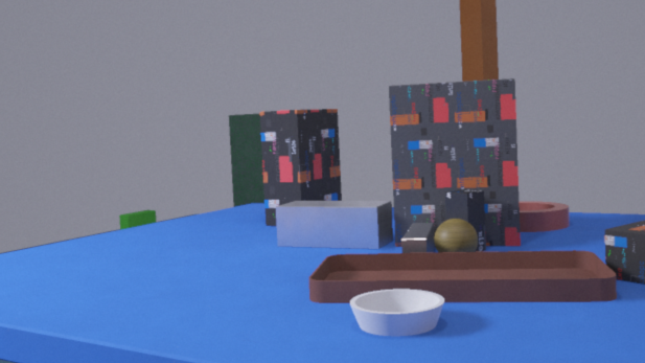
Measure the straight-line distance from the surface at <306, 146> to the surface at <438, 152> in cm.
around 25.7 cm
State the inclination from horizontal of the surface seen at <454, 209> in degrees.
around 90 deg
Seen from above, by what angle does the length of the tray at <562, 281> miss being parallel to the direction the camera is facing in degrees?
around 80 deg
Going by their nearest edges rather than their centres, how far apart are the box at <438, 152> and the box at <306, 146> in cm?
around 16.4 cm
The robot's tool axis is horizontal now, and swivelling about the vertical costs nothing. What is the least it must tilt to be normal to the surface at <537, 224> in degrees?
around 0 deg
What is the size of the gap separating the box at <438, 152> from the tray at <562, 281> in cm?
around 11.9 cm
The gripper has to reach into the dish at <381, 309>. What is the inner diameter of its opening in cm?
around 6.0 cm
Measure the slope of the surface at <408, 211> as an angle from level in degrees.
around 90 deg
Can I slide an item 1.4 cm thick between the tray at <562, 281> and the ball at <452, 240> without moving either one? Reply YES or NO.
YES
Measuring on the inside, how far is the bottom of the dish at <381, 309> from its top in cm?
around 1.5 cm
